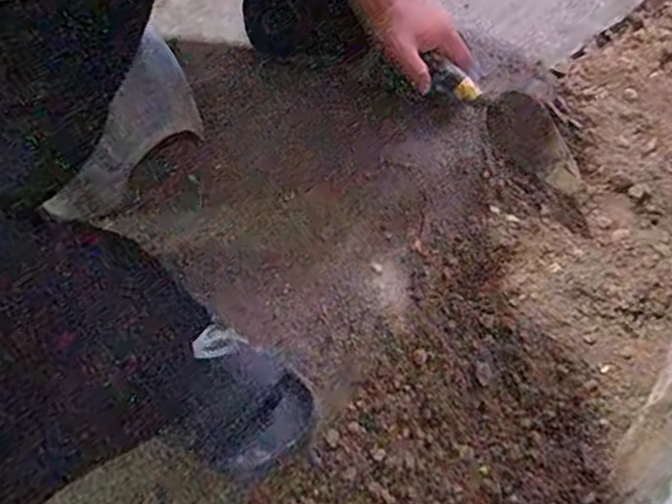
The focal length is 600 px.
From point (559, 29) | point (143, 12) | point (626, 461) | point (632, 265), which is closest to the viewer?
point (143, 12)

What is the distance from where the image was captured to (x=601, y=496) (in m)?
0.596

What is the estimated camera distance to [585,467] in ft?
2.010

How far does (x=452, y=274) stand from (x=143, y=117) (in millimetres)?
378

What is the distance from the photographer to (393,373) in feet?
2.138

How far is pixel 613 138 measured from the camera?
0.719m

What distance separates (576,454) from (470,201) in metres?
0.284

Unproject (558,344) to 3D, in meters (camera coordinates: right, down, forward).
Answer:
(0.244, 0.098, 0.655)

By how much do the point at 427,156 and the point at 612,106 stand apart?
26.4cm

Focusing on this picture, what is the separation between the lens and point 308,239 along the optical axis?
0.693 m

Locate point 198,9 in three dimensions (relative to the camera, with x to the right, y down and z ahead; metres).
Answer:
(-0.188, -0.332, 0.788)

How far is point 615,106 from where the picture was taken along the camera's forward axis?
0.736m

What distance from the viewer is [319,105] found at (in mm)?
705

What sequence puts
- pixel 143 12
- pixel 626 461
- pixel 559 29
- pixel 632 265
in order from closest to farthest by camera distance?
pixel 143 12
pixel 626 461
pixel 632 265
pixel 559 29

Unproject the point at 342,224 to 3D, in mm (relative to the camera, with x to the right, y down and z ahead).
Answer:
(9, -35, 696)

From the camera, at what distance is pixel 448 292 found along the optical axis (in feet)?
2.204

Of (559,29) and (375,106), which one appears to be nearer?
(375,106)

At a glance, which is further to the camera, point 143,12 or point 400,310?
point 400,310

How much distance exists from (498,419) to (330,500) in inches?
7.31

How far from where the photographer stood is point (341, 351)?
0.658 meters

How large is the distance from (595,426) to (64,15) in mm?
629

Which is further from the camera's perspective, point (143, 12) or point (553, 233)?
point (553, 233)

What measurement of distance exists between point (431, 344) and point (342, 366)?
0.321 ft
